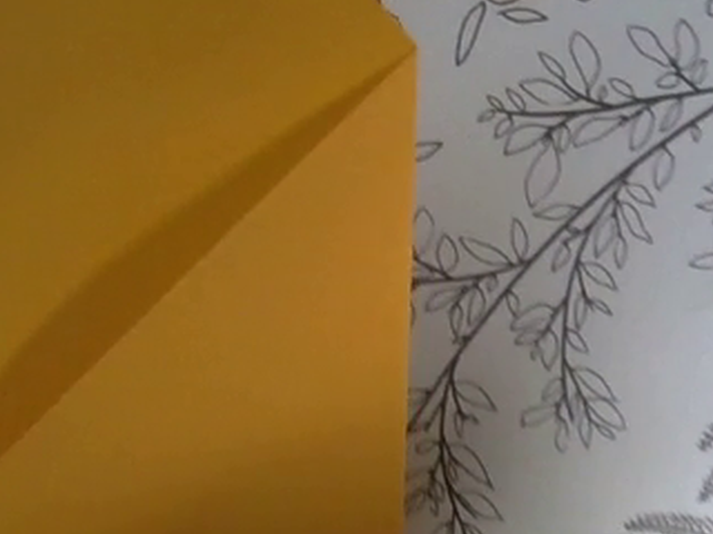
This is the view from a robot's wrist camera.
1. How far are pixel (21, 512) and pixel (524, 397) from each other? Report lengths in inches. Tell me briefly.
Going straight from pixel (21, 512) to pixel (524, 397) covers 2.8 inches.
2. So is pixel (636, 383) further from the camera than 3.2 inches, would you say?
yes
3. distance from pixel (636, 383) to pixel (631, 528)? Report lengths in inches. Tell me briefly.
Taking depth into account, pixel (636, 383) and pixel (631, 528) are 0.9 inches apart.
4. What is the direct line distance between pixel (705, 152) and pixel (665, 10)? Report lengths in inches. Tell me briefly.
From pixel (705, 152) to pixel (665, 10) it is 0.8 inches.
5. Which is nearer to us in this shot, pixel (631, 528) or pixel (21, 512)? Tell me briefly.
Between pixel (631, 528) and pixel (21, 512), the one more in the foreground is pixel (21, 512).
